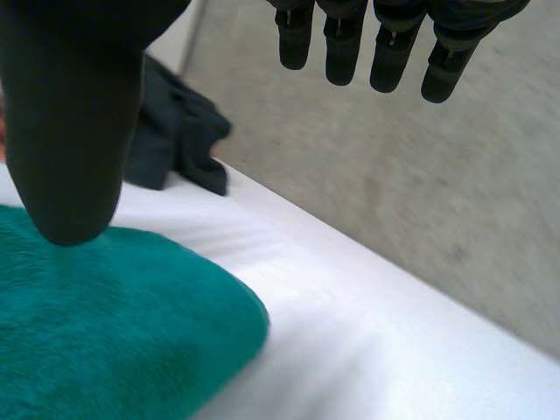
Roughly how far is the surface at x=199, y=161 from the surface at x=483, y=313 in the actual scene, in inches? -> 20.6in
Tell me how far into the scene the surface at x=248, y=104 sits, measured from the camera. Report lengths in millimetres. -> 802mm
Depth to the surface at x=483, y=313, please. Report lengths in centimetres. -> 55.1cm
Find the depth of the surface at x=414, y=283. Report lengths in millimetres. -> 575mm
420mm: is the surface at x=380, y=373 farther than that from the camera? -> no
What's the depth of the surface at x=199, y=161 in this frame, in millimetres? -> 568mm
